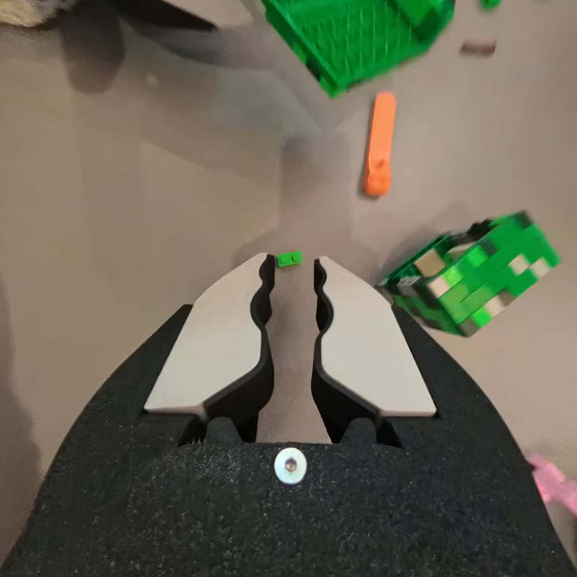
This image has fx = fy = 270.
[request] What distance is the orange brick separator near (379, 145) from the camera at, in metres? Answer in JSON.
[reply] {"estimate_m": 0.18}
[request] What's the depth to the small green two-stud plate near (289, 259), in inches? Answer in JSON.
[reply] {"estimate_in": 7}
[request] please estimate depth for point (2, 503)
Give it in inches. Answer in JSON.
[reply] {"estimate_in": 7}
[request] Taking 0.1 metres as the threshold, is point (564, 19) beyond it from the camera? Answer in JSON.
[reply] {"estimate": true}
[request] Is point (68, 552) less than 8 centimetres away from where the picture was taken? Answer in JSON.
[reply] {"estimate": true}
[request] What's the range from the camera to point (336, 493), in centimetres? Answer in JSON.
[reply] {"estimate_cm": 5}
